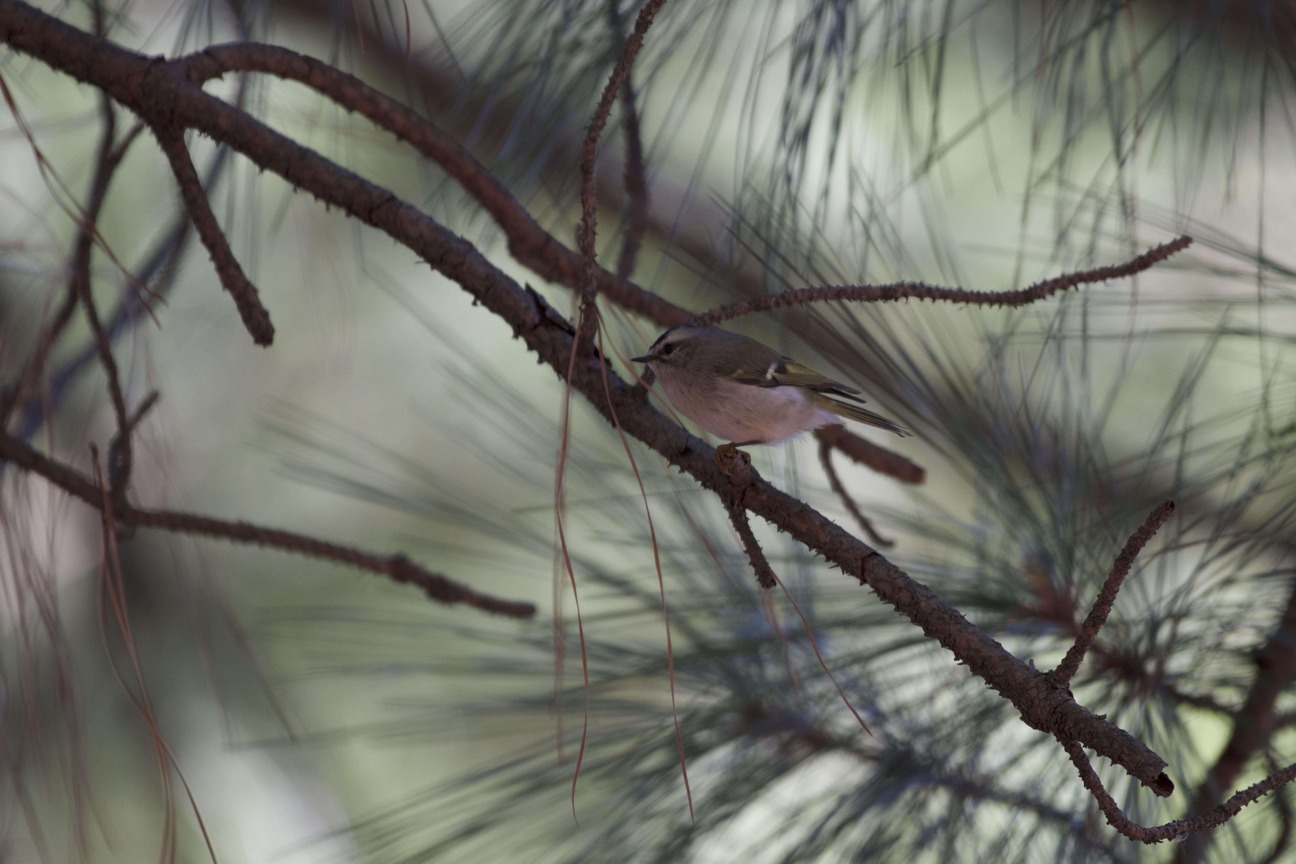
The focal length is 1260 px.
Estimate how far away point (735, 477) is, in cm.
30.2
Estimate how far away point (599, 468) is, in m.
0.475
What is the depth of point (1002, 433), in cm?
39.4
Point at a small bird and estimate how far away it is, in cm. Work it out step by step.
Pixel: (749, 388)
Edges: (632, 359), (910, 434)
Apparent size = sqrt((910 - 632)^2 + (434 - 359)^2) = 288 px
True size ≈ 9.0 cm
Distance from the camera = focal length * true size / apparent size = 1260 * 9.0 / 288 = 39.4 cm
